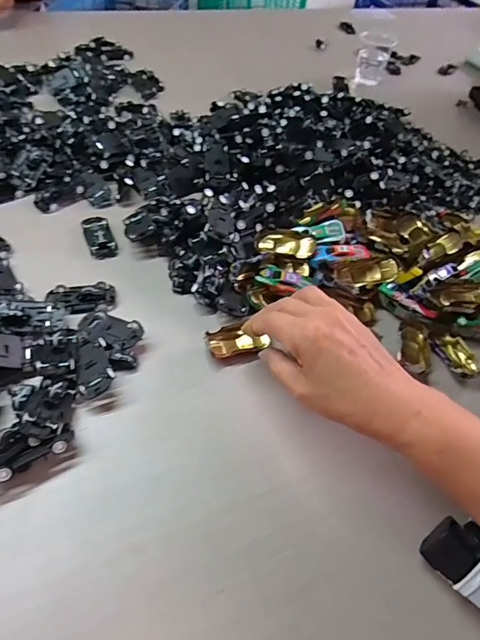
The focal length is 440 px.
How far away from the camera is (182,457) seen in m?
0.35

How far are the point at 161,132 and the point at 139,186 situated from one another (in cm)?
9.4

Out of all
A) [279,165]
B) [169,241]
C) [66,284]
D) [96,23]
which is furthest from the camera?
[96,23]

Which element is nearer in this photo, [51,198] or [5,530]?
[5,530]

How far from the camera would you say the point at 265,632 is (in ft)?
0.93

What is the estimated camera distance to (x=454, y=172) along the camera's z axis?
0.64m

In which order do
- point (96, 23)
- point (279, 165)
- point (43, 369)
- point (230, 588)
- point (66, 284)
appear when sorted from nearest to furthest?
point (230, 588) → point (43, 369) → point (66, 284) → point (279, 165) → point (96, 23)

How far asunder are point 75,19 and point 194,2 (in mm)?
1618

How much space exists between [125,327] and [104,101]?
1.499ft

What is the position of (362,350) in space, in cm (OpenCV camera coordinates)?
(8.5, 2.1, 30.9)

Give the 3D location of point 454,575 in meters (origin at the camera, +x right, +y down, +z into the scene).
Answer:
(0.141, 0.168, 0.291)

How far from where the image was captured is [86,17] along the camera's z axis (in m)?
1.12

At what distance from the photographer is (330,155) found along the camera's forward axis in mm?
568

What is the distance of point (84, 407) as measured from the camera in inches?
14.40

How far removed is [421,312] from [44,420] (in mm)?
352

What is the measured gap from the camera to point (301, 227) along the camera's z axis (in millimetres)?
492

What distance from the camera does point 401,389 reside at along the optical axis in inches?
11.76

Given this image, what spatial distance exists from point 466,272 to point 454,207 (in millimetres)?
185

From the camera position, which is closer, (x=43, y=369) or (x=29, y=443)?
(x=29, y=443)

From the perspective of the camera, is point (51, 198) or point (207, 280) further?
point (51, 198)

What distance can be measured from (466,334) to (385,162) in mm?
298

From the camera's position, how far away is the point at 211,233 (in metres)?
0.45

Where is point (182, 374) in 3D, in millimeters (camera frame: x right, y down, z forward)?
(-52, 49, 394)
